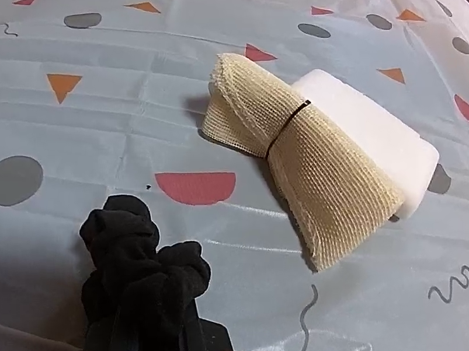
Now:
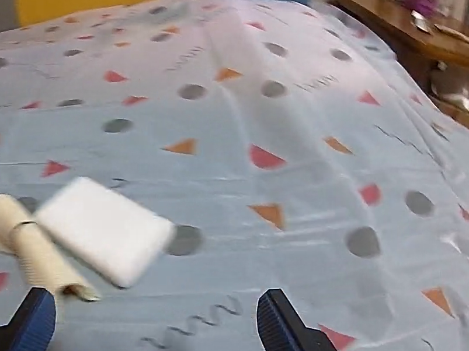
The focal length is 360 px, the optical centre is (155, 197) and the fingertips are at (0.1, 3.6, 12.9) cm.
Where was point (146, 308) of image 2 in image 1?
[421, 249]
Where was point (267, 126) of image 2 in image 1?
[464, 80]
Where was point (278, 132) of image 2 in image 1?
out of view
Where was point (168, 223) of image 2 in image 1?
[435, 150]
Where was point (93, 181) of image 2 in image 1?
[336, 79]
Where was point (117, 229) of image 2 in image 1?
[393, 143]
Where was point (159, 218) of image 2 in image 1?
[425, 142]
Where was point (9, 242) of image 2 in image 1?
[274, 126]
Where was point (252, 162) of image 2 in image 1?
[460, 112]
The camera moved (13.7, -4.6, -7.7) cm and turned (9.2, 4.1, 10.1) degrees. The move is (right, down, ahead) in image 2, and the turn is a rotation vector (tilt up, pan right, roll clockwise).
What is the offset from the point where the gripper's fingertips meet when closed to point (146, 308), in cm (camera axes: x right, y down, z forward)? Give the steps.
Match in image 1: (421, 249)
Lens distortion: too large to triangulate
Depth by eye ≈ 22.5 cm
Right of the camera ≈ -0.6 cm
Down from the camera ≈ 7.2 cm
From the fingertips = (right, down, depth) − fingertips = (-0.6, 7.2, 22.5) − (0.1, 3.6, 12.9) = (-0.7, 3.6, 9.6) cm
Is that point where the fingertips would close? no
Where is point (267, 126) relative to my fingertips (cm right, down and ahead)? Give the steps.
Match in image 1: (464, 80)
Lens distortion: too large to triangulate
Depth by eye ≈ 34.2 cm
Right of the camera ≈ 11.2 cm
Down from the camera ≈ -7.1 cm
From the fingertips = (right, down, depth) − fingertips = (11.2, -7.1, 34.2) − (0.1, 3.6, 12.9) = (11.1, -10.7, 21.3) cm
Is that point where the fingertips would close? no
